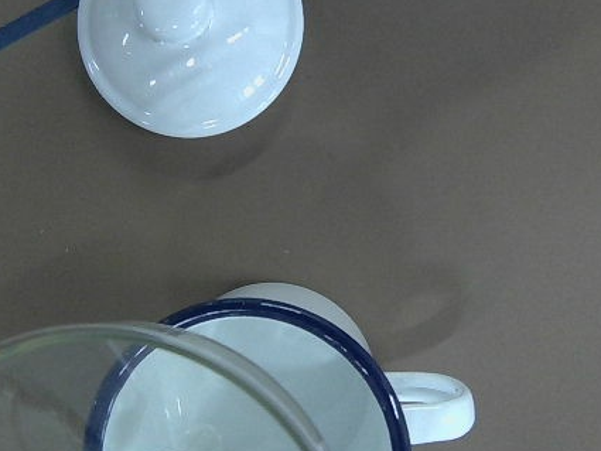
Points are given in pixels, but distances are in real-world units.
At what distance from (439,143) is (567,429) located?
0.148 meters

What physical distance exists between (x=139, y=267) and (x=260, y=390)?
140mm

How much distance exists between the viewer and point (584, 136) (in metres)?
0.308

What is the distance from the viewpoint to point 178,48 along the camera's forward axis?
29.8cm

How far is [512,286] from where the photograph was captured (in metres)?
0.313

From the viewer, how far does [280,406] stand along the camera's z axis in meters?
0.204

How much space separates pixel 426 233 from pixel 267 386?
136mm

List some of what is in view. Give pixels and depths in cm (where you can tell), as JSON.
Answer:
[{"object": "funnel", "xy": [7, 424]}, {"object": "cup", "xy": [385, 385], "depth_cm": 22.4}]

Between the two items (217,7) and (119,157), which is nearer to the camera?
(217,7)

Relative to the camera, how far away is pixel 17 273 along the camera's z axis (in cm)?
32.9

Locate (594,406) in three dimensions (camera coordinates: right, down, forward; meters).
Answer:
(0.139, 0.085, 0.313)

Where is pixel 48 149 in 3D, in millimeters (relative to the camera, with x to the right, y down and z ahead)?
(-125, -38, 326)

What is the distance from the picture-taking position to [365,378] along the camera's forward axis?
22.6cm

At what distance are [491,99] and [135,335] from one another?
201 mm

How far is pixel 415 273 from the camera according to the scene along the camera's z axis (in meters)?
0.316

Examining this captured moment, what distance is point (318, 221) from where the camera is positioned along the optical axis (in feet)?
1.044
